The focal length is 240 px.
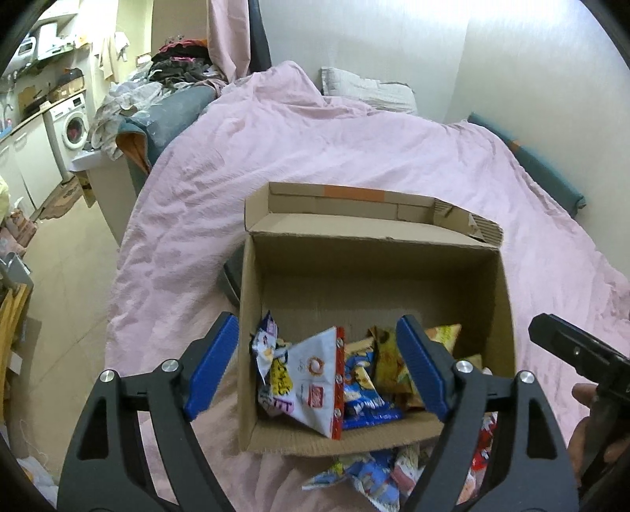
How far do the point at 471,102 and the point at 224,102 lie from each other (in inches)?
61.60

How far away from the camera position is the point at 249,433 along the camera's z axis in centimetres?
15.3

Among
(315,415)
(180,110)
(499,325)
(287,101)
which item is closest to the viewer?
(315,415)

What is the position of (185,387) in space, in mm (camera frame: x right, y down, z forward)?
(-44, 45, 64)

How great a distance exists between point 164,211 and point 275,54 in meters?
1.327

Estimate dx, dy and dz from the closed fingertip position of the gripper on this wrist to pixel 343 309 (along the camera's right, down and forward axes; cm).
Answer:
(3.3, 3.1, 15.0)

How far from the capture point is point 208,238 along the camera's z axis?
0.348 metres

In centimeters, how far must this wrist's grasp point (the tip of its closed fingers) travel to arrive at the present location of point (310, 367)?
9.1

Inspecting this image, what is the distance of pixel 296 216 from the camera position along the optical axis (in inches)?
12.55

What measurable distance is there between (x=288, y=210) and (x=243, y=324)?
227 mm

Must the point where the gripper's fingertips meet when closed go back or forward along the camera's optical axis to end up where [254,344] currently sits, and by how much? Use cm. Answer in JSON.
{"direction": "forward", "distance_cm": 6.6}

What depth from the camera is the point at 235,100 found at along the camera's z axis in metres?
0.526

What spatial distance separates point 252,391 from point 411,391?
0.155 m

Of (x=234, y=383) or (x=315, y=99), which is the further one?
(x=315, y=99)

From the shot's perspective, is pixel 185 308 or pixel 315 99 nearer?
pixel 185 308

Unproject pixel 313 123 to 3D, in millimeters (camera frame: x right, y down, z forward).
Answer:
(-10, -455, 762)

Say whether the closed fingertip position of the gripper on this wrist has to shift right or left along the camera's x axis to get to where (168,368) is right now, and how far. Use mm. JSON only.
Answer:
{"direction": "left", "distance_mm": 52}

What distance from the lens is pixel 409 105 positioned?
1211 mm

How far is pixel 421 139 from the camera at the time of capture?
0.796 metres

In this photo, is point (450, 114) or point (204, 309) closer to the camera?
point (204, 309)

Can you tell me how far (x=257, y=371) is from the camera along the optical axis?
8.07 inches

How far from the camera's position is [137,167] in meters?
0.323

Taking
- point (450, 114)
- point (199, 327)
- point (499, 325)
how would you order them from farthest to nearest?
1. point (450, 114)
2. point (199, 327)
3. point (499, 325)

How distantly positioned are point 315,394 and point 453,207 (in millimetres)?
322

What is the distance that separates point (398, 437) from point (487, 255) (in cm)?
21.6

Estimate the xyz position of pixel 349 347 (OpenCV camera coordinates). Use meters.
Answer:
(0.036, 0.103, 0.248)

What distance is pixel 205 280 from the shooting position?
12.11 inches
